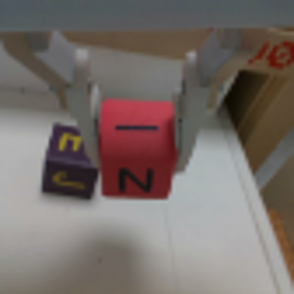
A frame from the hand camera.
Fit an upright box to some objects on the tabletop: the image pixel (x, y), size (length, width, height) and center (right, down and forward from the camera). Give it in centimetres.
purple letter block: [68, 169], [3.4, 3.4, 3.5], [-5.1, 1.1, 25.5] cm

